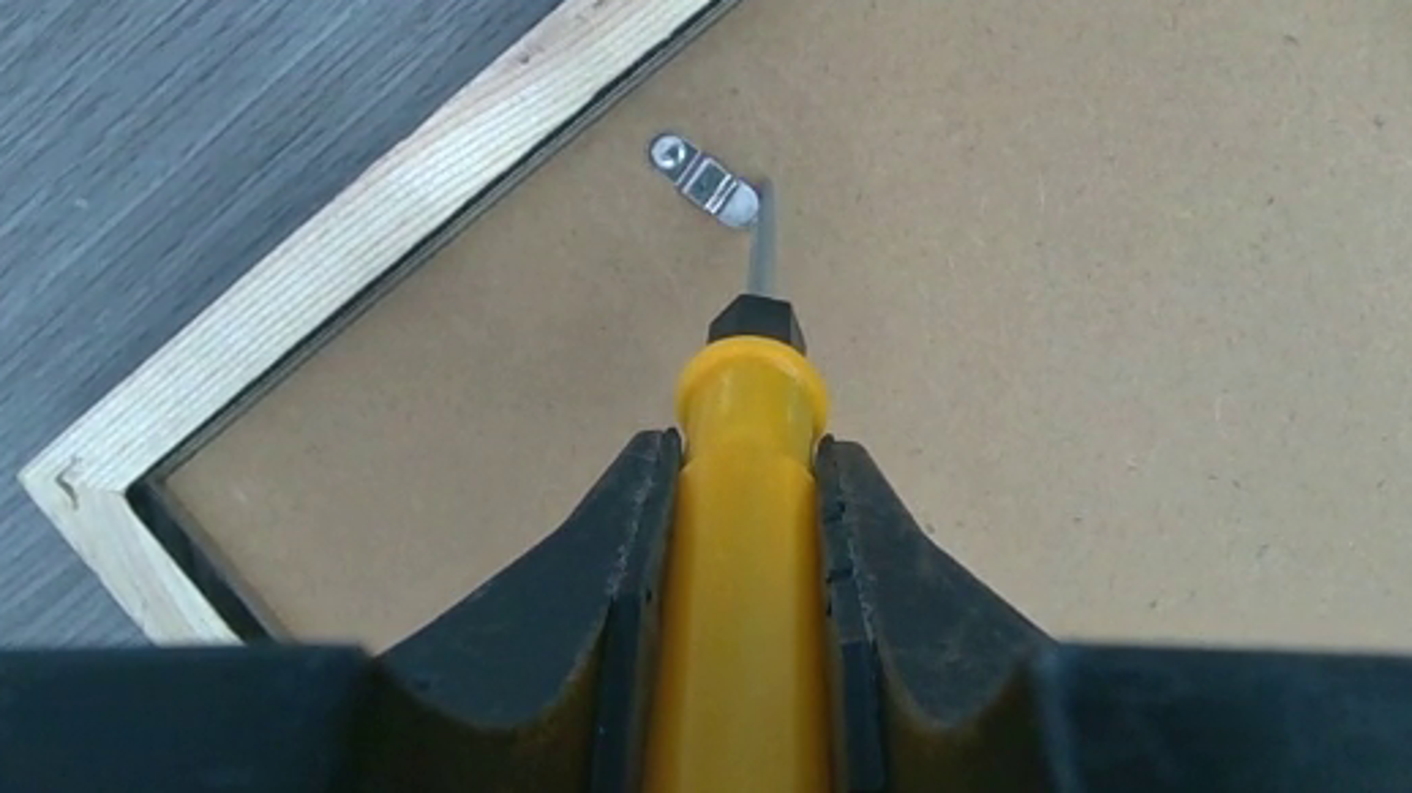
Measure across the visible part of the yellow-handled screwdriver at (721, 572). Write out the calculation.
Real span ~ 1.3 cm
Edges: (666, 572), (819, 572)
Span in the image = 819 - 666 = 153 px
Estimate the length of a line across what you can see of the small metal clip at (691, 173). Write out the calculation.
Real span ~ 2.3 cm
Edges: (648, 144), (759, 219)
Span in the image = sqrt((759 - 648)**2 + (219 - 144)**2) = 134 px
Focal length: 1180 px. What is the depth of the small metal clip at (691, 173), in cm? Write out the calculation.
Distance = focal length * real span / span in the image = 1180 * 2.3 / 134 = 20.3 cm
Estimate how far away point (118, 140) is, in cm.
22.3
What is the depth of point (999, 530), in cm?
21.1
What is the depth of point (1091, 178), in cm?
20.1
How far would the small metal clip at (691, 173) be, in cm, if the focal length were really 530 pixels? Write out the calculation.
Distance = focal length * real span / span in the image = 530 * 2.3 / 134 = 9.1 cm
